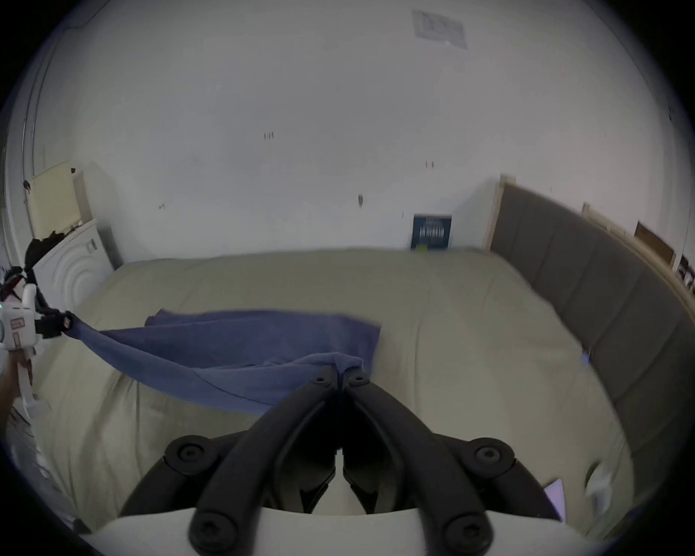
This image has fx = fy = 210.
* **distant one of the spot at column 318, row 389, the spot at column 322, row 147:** the spot at column 322, row 147
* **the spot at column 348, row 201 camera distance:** 32.2 in
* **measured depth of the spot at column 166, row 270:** 28.1 in
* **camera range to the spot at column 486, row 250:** 29.2 in
